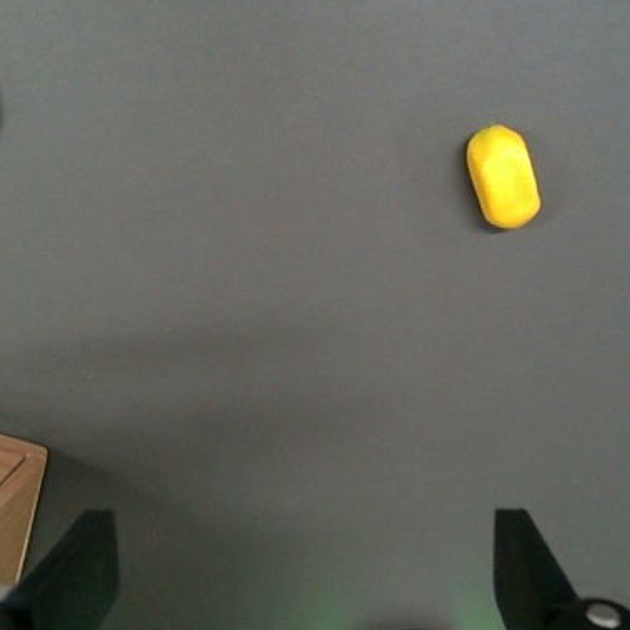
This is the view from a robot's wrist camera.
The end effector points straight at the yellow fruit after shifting 13 cm to the right and 10 cm up.
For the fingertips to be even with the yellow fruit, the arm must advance 35 cm.
